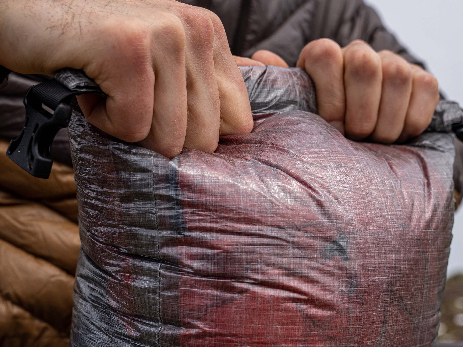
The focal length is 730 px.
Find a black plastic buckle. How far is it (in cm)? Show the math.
Location: (37, 135)
Edges: (27, 171), (37, 85)
Size in pixels = √((37 - 27)² + (171 - 85)²) = 87 px
Physical size ≈ 4.8 cm
Distance = focal length × physical size / size in pixels = 730 × 4.8 / 87 = 40.3 cm
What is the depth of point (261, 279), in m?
0.424
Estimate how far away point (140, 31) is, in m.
0.394
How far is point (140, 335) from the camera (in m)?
0.436
